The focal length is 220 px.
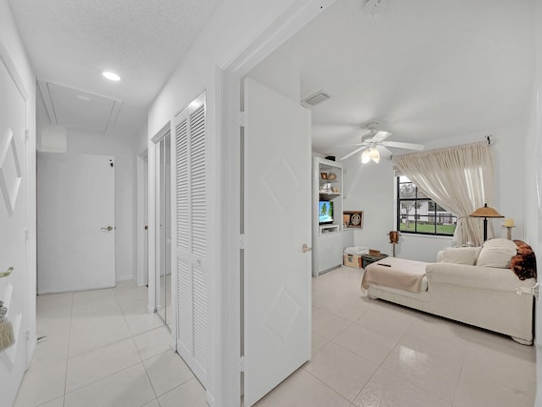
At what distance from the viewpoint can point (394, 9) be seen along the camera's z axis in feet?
4.50

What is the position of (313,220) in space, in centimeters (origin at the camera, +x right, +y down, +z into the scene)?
(81, 32, 412)

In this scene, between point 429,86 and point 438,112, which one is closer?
point 429,86

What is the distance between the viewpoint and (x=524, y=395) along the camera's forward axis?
146 centimetres

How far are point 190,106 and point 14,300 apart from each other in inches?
70.0

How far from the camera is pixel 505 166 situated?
3379 millimetres

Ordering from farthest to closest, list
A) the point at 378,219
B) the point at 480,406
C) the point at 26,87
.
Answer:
the point at 378,219, the point at 26,87, the point at 480,406

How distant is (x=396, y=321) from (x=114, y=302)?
140 inches

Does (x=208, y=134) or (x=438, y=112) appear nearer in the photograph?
(x=208, y=134)

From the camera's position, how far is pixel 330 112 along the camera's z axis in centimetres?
298

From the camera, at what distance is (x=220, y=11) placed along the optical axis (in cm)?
143

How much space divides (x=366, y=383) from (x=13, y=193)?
2.74m

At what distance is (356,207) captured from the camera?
17.0ft

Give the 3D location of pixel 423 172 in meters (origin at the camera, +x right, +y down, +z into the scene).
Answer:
(2.89, -0.59, 4.10)

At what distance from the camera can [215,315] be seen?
1.43 m

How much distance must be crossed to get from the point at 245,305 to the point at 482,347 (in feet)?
7.52

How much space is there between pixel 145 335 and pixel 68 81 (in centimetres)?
265

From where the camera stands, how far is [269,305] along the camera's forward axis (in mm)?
1538

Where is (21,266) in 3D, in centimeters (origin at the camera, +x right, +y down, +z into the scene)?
(-183, 46, 173)

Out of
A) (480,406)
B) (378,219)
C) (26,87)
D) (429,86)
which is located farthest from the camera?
(378,219)

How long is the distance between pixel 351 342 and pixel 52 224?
14.1 feet

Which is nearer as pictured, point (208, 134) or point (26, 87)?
point (208, 134)

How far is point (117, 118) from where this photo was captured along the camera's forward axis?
3243mm
